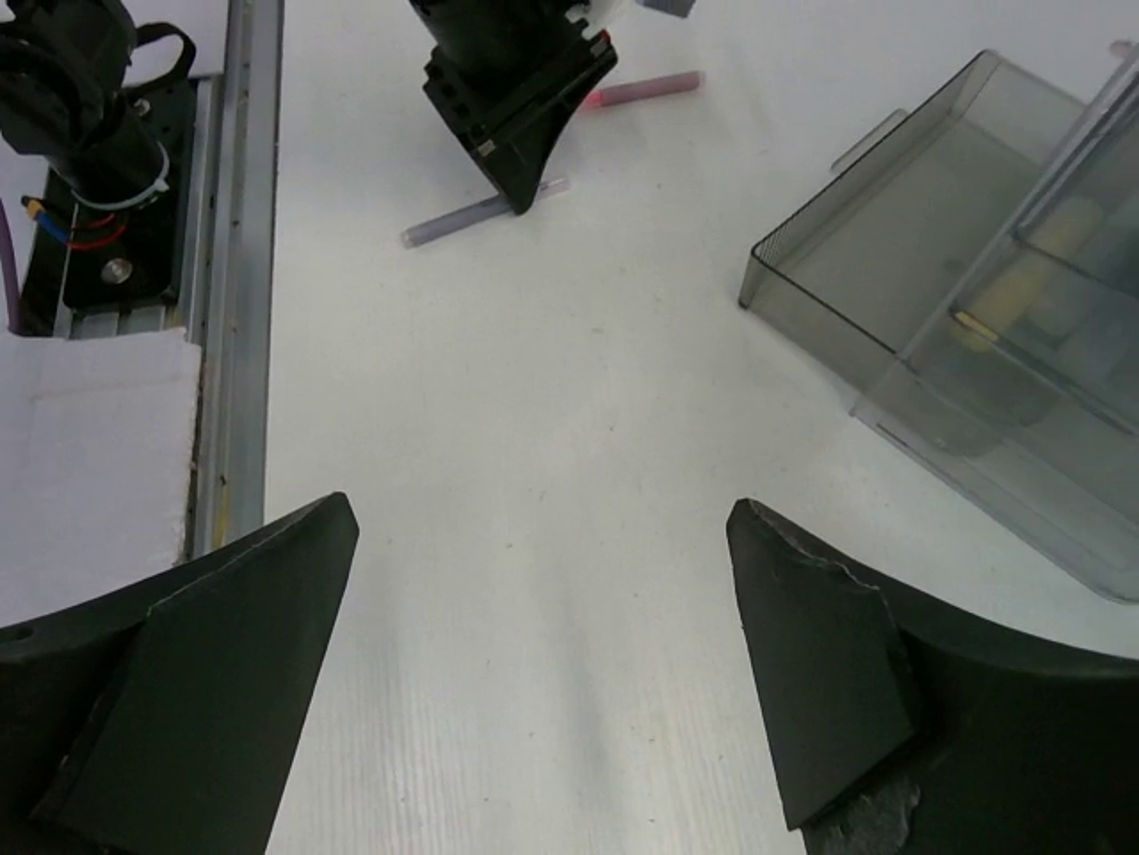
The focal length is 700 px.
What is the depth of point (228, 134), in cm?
51.8
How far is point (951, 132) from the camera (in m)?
0.500
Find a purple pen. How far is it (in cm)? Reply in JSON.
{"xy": [458, 218], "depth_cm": 46.5}
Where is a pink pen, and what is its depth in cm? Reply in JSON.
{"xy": [650, 86], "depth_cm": 51.1}
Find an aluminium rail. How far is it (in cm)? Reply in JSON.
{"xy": [234, 268], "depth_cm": 47.1}
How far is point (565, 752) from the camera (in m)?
0.335
